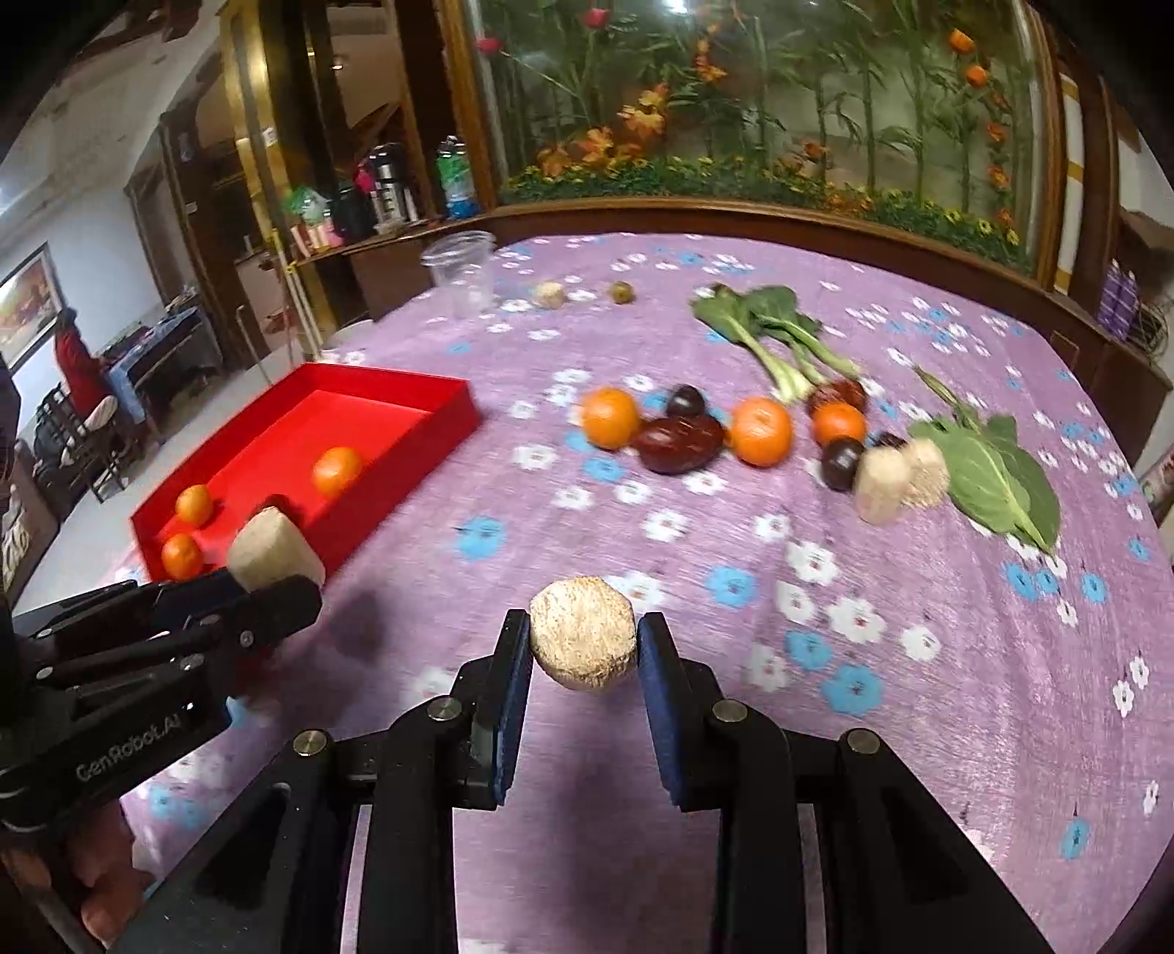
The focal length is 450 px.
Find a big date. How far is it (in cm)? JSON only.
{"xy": [677, 445], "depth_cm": 22.5}
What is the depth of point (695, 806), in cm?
6.2
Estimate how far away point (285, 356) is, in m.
2.780
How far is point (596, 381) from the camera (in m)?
0.316
